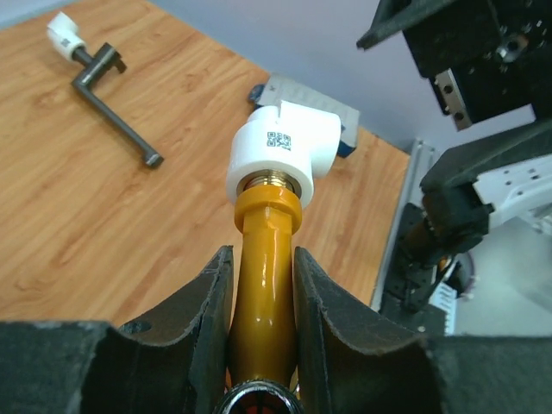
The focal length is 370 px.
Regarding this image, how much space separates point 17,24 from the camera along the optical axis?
23.73 inches

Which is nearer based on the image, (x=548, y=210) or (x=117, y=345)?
(x=117, y=345)

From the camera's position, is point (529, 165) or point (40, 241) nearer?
point (40, 241)

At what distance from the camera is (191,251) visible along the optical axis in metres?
0.47

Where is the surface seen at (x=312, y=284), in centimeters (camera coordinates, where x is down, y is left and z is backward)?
(2.2, -1.0, -10.6)

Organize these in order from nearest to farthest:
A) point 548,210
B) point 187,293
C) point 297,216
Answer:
point 187,293 < point 297,216 < point 548,210

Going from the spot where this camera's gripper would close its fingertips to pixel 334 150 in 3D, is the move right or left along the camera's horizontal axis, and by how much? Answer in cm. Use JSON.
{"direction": "right", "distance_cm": 3.2}

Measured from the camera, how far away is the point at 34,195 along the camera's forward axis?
44.3 centimetres

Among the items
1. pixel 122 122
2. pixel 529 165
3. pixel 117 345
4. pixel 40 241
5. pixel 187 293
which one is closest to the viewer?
pixel 117 345

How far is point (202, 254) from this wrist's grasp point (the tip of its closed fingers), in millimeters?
342

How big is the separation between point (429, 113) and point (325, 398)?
793mm

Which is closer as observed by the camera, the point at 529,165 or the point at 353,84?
the point at 529,165

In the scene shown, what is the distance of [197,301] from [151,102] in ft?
1.90

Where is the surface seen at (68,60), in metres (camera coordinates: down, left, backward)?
(-0.236, 0.335, -0.591)

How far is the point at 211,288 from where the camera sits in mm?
99

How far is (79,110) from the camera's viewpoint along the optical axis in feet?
1.77

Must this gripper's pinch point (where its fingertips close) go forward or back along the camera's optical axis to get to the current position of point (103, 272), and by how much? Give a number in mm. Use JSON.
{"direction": "forward", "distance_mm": 270}

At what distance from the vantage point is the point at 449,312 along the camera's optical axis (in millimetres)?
560

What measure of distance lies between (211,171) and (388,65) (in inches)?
16.67

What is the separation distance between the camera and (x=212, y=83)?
0.69m

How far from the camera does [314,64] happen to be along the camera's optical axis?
787 mm

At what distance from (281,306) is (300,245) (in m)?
0.42

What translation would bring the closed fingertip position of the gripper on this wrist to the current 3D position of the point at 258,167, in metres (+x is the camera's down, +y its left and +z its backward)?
(-0.035, 0.002, -0.002)

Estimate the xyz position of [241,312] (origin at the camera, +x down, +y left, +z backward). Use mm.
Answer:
(33, 11, -117)

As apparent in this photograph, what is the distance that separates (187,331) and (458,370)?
4.9 centimetres

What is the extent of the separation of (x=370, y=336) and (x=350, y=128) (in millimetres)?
663

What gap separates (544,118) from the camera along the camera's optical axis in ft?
0.72
